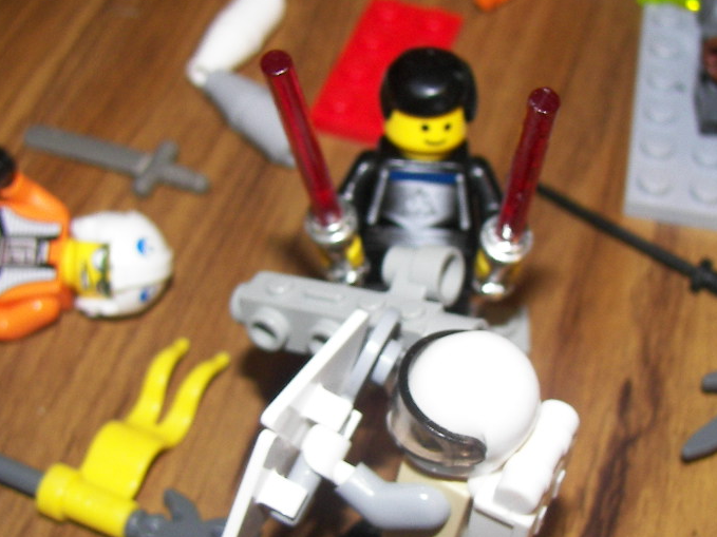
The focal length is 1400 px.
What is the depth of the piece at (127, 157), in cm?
21.7
